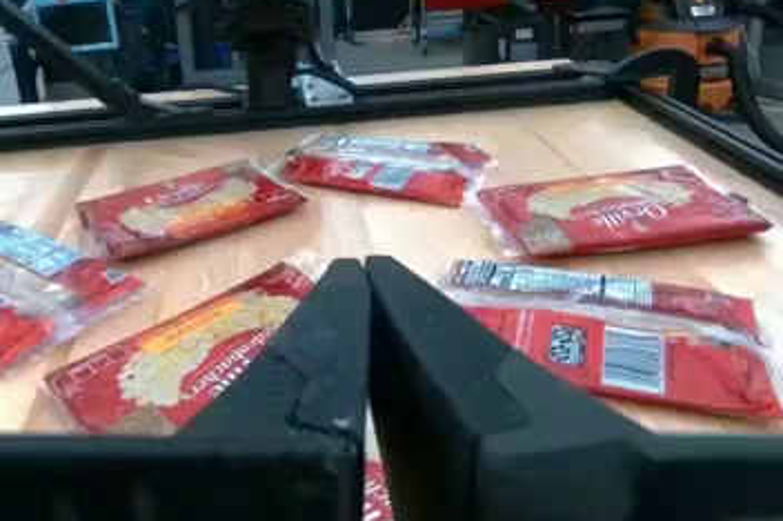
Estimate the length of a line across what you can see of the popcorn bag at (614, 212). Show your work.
Real size ≈ 16.3 cm
Edges: (493, 227), (736, 198)
Apparent size = √((736 - 493)² + (227 - 198)²) = 245 px
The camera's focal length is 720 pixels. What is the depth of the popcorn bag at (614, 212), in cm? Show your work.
Distance from the camera = focal length · real size / apparent size = 720 · 16.3 / 245 = 47.9 cm
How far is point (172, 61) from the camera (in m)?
2.766
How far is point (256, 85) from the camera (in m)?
0.734
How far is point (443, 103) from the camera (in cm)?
73.9
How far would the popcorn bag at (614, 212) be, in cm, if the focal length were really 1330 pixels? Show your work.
Distance from the camera = focal length · real size / apparent size = 1330 · 16.3 / 245 = 88.5 cm
